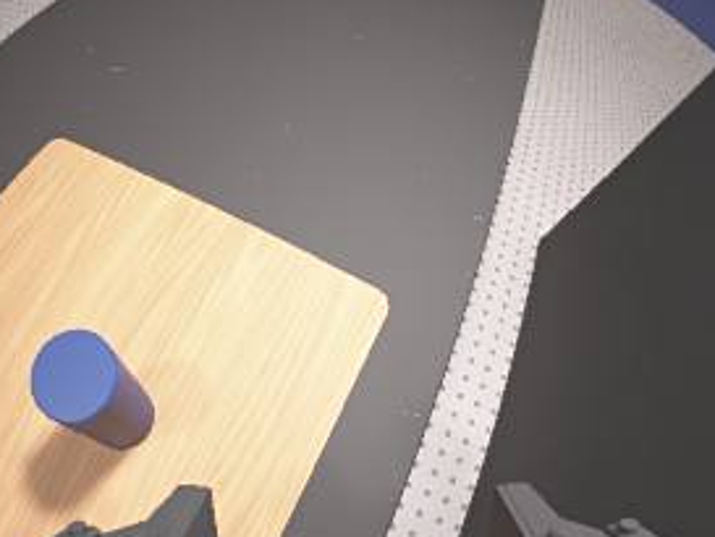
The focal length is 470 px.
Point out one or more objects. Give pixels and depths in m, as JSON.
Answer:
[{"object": "cylinder", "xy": [90, 391], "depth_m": 0.151}]

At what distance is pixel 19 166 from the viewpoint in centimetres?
28.2

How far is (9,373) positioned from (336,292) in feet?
0.684

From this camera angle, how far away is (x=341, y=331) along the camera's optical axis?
0.912ft

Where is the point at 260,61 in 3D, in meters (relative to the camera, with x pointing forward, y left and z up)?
(0.382, 0.083, 0.185)

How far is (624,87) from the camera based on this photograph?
76.45 inches

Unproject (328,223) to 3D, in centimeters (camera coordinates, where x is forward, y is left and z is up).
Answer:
(31.4, 1.9, 3.0)

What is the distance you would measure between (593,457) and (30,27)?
2.891 feet

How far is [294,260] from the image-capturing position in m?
0.293

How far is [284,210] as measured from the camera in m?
0.310

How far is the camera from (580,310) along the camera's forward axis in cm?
84.0

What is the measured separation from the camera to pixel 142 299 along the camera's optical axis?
25.8 cm

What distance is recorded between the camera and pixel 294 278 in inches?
11.31
